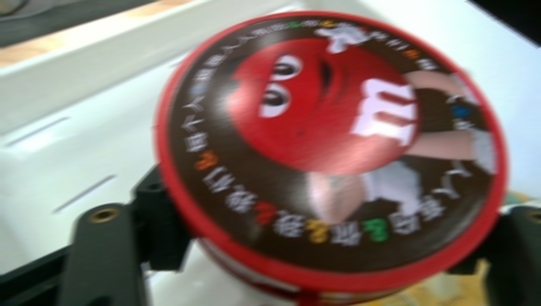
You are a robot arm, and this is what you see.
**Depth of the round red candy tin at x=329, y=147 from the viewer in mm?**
70 mm

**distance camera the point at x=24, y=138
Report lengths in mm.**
174 mm

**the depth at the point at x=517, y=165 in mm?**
249 mm

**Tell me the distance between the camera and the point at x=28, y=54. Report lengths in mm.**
217 mm

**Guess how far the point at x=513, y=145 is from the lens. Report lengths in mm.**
259 mm

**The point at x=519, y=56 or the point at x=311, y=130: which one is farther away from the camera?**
The point at x=519, y=56

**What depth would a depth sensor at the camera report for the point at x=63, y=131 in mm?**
181 mm

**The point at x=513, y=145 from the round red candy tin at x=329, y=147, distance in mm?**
286 mm

